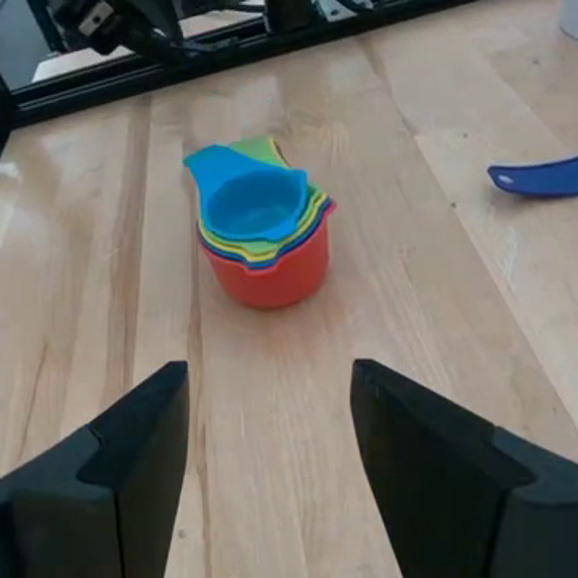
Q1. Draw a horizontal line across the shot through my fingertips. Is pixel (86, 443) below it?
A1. yes

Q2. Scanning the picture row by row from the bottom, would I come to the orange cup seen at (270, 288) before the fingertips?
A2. no

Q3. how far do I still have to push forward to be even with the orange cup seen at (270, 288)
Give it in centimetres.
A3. 20.1

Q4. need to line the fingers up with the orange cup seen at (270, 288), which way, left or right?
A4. right

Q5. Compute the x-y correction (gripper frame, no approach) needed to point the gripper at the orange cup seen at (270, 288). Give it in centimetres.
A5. right: 2.2 and down: 5.3

